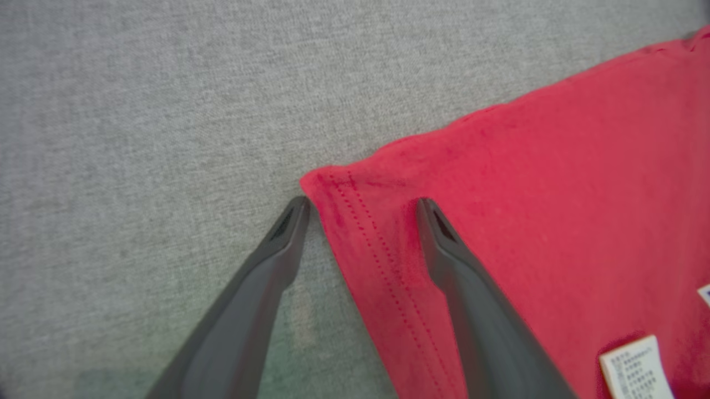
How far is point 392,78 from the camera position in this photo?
10.8 centimetres

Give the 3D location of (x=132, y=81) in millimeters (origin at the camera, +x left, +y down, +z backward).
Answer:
(79, -39, -93)

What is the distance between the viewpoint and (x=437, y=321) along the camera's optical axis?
9.6 centimetres

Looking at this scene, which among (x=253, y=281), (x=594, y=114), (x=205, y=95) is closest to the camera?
(x=253, y=281)

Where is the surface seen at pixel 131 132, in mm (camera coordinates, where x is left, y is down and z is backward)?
(77, -20, -90)

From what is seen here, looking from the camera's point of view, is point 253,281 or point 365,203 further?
point 365,203

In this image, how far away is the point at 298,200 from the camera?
0.094 meters

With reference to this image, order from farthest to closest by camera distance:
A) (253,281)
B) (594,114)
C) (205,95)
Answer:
(594,114), (205,95), (253,281)

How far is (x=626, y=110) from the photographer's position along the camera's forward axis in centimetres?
12.2

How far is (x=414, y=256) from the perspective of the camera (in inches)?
3.86

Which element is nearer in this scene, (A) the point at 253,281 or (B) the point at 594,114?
(A) the point at 253,281

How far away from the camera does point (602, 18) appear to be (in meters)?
0.132

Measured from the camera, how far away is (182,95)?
0.095 m

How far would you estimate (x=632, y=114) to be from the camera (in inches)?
4.81

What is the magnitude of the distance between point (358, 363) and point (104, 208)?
3.95 inches

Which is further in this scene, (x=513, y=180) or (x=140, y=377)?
(x=513, y=180)

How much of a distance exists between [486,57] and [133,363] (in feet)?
0.573

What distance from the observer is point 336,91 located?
103 mm

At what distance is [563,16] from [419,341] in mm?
164

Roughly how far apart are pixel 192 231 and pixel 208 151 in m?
0.028

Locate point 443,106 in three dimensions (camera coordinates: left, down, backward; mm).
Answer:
(-36, -34, -109)

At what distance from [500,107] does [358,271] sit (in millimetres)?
89
